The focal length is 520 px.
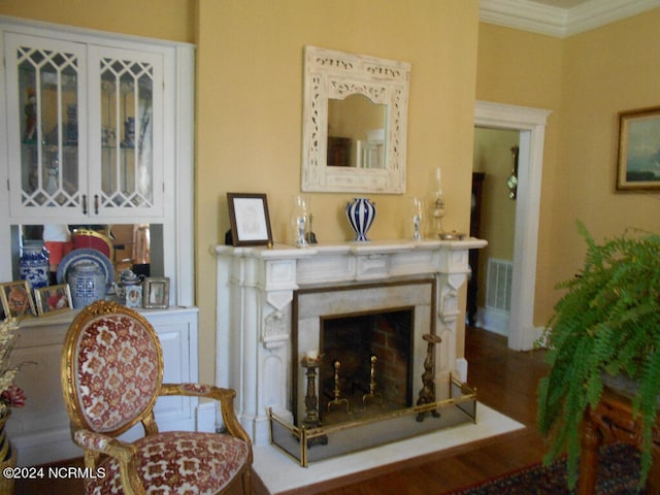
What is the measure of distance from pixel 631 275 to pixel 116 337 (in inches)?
71.9

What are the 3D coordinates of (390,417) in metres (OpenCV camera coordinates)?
(0.35, 0.99, 3.02)

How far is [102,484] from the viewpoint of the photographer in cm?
179

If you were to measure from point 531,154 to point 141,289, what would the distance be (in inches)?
137

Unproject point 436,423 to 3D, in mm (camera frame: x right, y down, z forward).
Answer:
(667, 1098, 3225)

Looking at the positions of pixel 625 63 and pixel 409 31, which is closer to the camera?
pixel 409 31

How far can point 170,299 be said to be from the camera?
9.83ft

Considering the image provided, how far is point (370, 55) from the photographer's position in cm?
332

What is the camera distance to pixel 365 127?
335cm

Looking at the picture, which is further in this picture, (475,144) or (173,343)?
(475,144)

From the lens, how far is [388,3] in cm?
335

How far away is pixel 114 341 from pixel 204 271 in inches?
38.9

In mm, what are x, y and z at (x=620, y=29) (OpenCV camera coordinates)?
(2359, -1772, 4195)

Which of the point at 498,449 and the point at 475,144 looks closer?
the point at 498,449

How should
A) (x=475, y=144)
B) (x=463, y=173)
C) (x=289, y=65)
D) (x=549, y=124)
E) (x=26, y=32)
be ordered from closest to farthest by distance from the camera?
(x=26, y=32) < (x=289, y=65) < (x=463, y=173) < (x=549, y=124) < (x=475, y=144)

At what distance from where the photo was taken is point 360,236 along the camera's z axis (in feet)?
10.6

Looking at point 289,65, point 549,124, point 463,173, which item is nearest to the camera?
point 289,65

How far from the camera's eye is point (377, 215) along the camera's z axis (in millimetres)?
3438

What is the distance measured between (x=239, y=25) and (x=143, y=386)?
2003 mm

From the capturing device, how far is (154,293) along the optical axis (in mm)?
2895

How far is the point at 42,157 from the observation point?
268cm

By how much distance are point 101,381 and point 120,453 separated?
0.36m

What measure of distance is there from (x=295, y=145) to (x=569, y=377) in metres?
2.07
